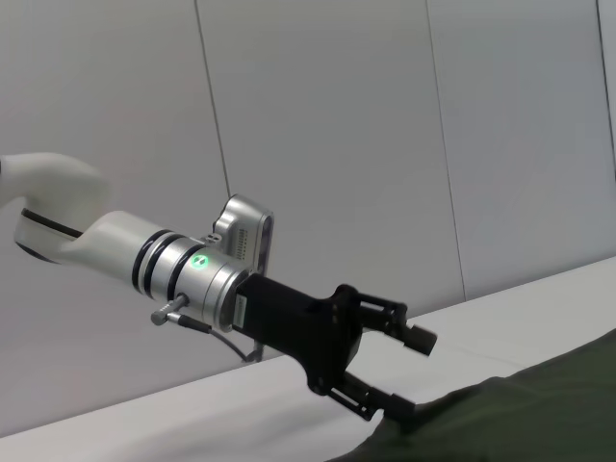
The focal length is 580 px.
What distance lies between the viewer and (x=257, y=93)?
0.835 m

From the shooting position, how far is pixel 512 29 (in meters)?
1.030

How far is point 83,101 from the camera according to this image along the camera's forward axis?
0.738m

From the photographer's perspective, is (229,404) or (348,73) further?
(348,73)

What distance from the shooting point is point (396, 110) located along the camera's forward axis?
0.936 m

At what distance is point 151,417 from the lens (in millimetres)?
687

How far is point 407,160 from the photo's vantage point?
94.8 centimetres

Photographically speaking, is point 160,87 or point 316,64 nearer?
point 160,87

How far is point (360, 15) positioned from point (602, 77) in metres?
0.520

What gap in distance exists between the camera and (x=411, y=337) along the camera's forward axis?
0.446m

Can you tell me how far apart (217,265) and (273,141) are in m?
0.427

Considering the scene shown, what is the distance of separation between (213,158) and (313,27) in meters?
0.252

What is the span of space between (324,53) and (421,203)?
0.937 feet

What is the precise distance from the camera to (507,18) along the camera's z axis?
3.362 ft

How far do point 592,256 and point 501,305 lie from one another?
0.322 meters

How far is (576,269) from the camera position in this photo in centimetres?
109.6

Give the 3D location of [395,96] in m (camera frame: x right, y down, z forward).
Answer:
(0.130, -0.218, 0.934)

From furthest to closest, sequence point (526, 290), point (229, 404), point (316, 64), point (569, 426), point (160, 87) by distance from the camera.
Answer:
point (526, 290), point (316, 64), point (160, 87), point (229, 404), point (569, 426)

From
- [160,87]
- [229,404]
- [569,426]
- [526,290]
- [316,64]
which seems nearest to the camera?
[569,426]

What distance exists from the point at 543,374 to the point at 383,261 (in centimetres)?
36.4

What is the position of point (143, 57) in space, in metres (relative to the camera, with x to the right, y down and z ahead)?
(-0.222, -0.229, 0.767)

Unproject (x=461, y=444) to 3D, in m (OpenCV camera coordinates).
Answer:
(0.121, 0.173, 0.482)
